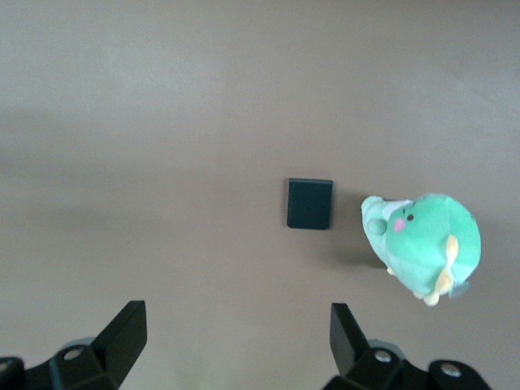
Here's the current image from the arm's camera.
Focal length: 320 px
Q1. Do you know how far the fingertips are from the plush at 425,239? No need to be exact.
A1. 0.27 m.

